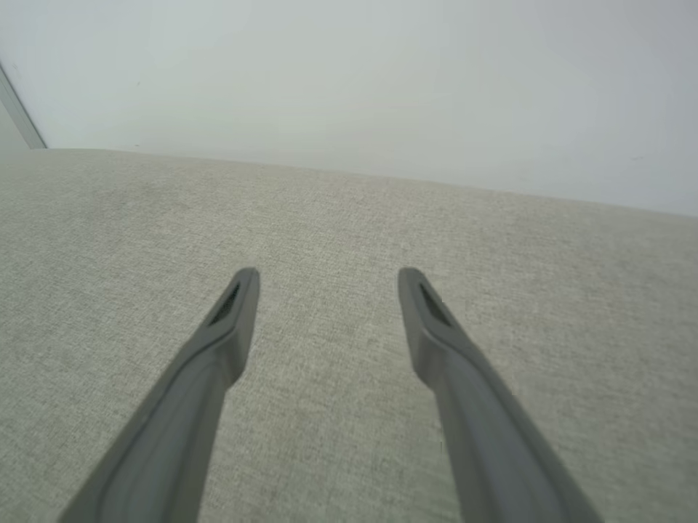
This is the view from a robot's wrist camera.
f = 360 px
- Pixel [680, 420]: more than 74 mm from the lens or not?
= Yes.
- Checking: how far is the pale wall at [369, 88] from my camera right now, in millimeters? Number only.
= 439
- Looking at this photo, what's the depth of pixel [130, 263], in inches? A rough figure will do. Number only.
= 9
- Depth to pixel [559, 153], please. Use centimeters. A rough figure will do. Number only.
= 42
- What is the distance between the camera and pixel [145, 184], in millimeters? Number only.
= 325
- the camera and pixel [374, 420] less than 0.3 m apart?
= Yes.
